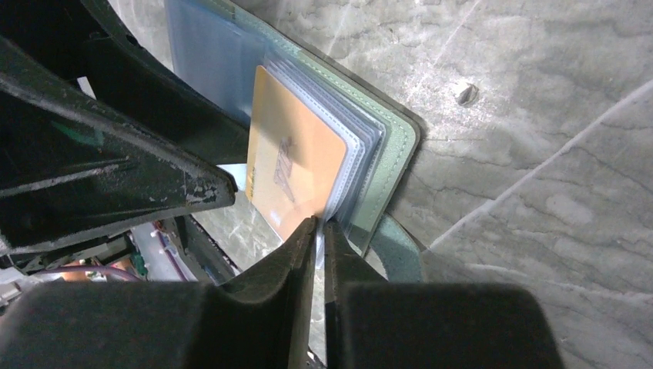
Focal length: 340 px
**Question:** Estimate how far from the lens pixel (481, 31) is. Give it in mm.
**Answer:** ~83 mm

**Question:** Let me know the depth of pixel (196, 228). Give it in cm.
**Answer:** ~35.4 cm

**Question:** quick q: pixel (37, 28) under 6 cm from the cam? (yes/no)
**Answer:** No

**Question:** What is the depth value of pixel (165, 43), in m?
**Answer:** ~0.225 m

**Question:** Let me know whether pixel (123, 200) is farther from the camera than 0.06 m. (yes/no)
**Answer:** Yes

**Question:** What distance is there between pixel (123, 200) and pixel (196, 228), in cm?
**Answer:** ~23.9 cm

